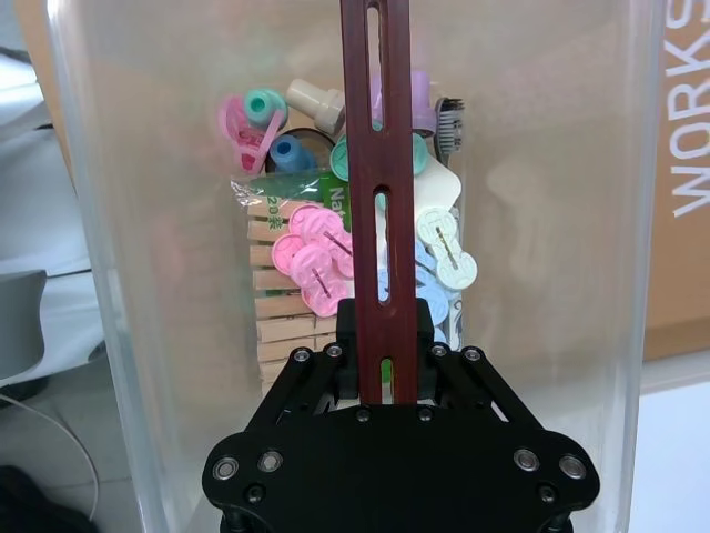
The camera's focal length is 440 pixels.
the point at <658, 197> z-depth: 35.8 cm
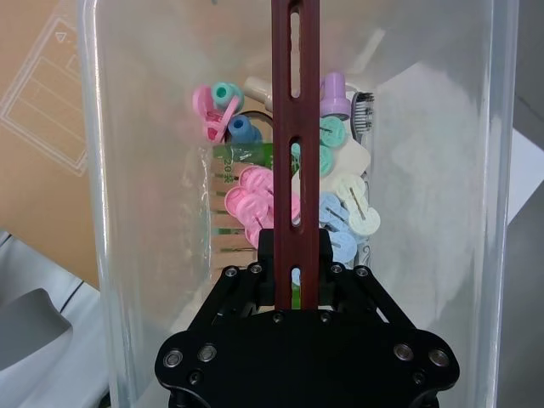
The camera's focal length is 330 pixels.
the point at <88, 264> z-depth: 49.8 cm
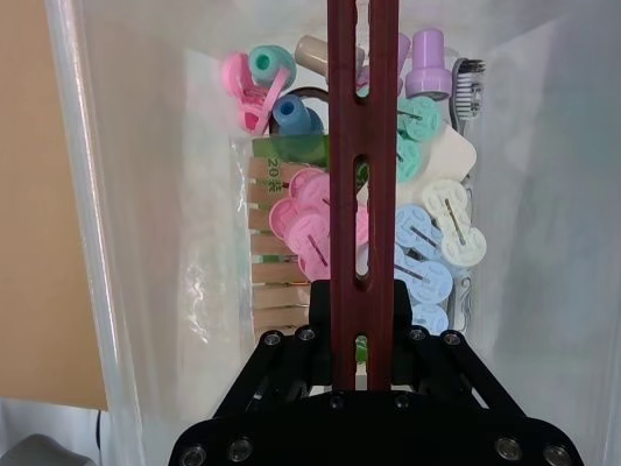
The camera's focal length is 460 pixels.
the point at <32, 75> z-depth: 44.6 cm
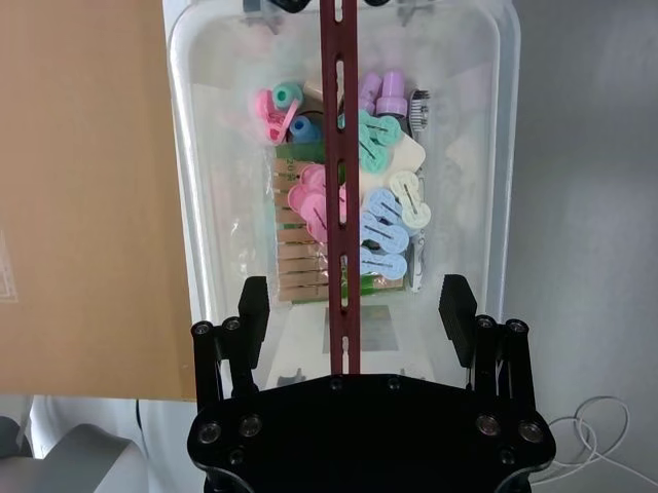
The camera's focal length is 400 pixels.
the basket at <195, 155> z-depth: 26.8 cm
